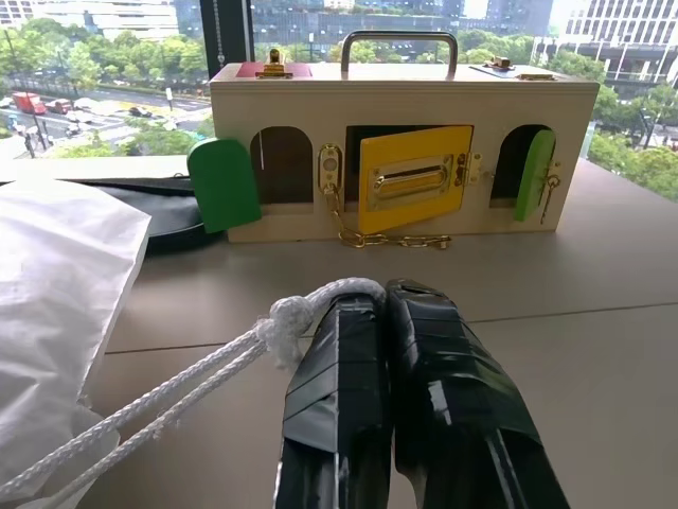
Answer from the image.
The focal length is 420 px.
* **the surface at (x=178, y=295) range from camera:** 28.6 cm
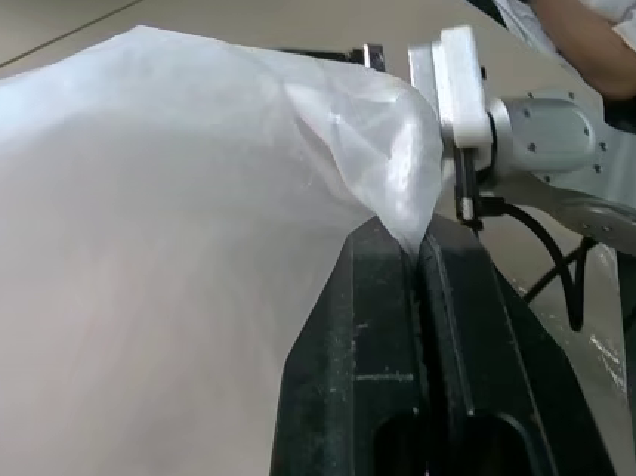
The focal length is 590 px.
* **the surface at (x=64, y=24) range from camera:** 33.3 cm
